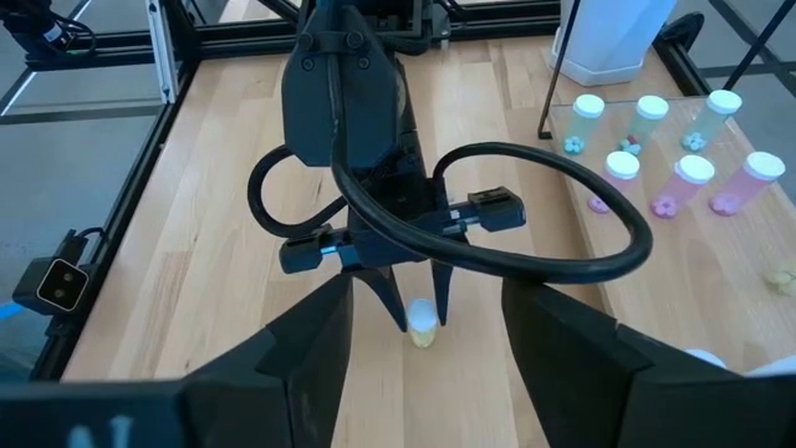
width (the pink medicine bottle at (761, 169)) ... 26 mm.
